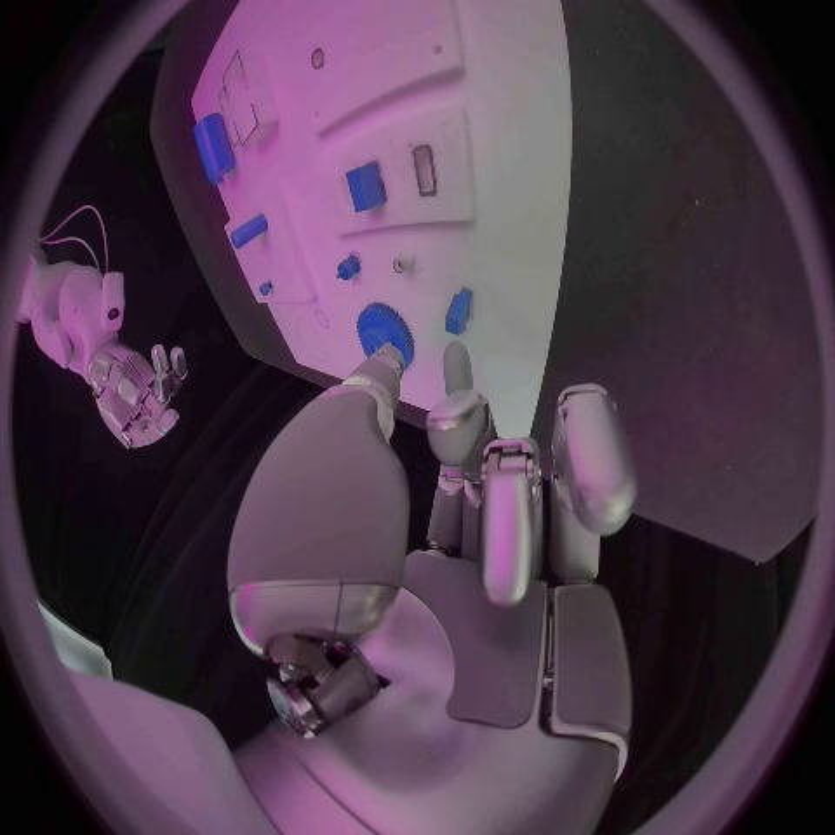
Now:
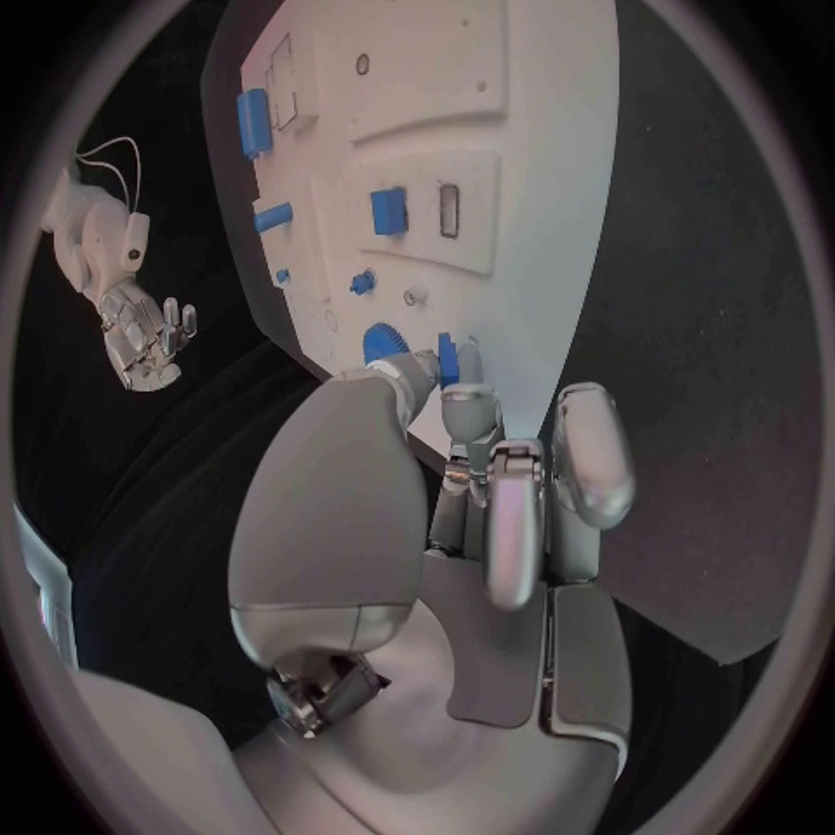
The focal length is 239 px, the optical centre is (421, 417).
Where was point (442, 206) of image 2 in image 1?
[417, 167]
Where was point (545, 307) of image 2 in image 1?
[531, 238]
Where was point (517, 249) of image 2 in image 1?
[496, 190]
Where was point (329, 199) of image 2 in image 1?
[302, 196]
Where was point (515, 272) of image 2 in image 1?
[498, 212]
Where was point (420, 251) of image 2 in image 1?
[401, 217]
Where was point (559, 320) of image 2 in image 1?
[547, 247]
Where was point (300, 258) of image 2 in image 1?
[280, 264]
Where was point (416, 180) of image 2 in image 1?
[388, 150]
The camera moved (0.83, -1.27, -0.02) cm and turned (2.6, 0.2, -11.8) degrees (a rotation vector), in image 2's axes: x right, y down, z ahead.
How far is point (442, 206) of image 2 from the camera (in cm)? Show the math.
Match in image 1: (417, 167)
Lens distortion: too large to triangulate
Estimated depth ≈ 11.2 cm
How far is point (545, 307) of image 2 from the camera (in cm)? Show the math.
Match in image 1: (531, 238)
Lens distortion: too large to triangulate
Estimated depth ≈ 11.2 cm
